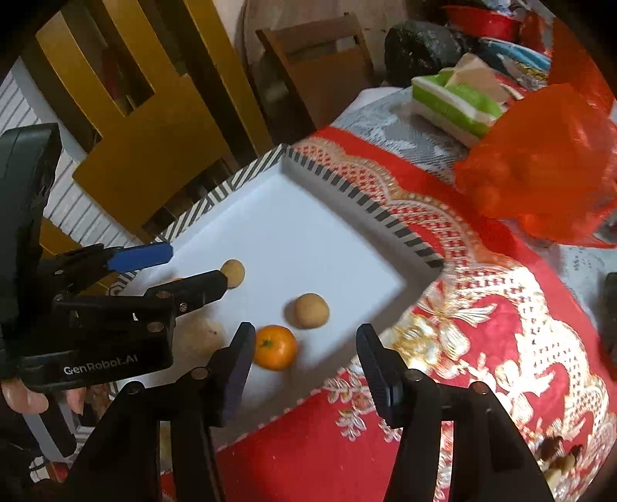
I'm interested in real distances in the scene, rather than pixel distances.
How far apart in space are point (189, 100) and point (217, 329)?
56.8 centimetres

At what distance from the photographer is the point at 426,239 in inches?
7.84

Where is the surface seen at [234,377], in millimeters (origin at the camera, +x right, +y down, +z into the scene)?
(-25, 40, 74)

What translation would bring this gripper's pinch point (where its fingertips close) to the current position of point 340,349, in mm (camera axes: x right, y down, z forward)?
(27, 28, 44)

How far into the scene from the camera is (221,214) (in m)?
0.27

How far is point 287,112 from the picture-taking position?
2.269 ft

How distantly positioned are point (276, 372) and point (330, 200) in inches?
6.72

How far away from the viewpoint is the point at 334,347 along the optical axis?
17.6cm

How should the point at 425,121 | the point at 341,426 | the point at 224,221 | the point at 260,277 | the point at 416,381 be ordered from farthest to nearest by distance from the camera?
the point at 425,121, the point at 224,221, the point at 260,277, the point at 341,426, the point at 416,381

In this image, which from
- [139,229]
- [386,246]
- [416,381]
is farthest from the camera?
[139,229]

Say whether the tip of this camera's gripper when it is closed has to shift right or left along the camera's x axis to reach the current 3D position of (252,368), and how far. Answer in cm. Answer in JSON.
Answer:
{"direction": "left", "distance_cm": 4.5}

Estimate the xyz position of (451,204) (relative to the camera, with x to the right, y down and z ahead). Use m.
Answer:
(0.155, -0.065, 0.209)

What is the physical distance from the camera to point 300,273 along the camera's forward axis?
21.1cm

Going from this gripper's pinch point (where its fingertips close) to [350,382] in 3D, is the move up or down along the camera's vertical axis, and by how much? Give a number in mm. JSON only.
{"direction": "down", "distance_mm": 52}

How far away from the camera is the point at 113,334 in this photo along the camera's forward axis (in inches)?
2.68

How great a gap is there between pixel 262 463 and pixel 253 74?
85.5cm

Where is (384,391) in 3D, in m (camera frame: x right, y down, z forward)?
(0.027, 0.042, 0.068)

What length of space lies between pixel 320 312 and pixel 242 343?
0.08 metres

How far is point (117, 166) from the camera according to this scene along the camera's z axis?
0.41 metres

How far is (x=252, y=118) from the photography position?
2.065ft

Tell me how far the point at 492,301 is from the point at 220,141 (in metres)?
0.66

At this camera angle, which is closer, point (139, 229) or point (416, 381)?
point (416, 381)

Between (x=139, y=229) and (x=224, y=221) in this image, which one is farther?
(x=139, y=229)

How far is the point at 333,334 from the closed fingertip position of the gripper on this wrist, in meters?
0.06

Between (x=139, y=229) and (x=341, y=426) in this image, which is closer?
(x=341, y=426)

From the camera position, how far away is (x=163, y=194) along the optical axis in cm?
53.1

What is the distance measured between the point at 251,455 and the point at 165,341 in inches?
5.74
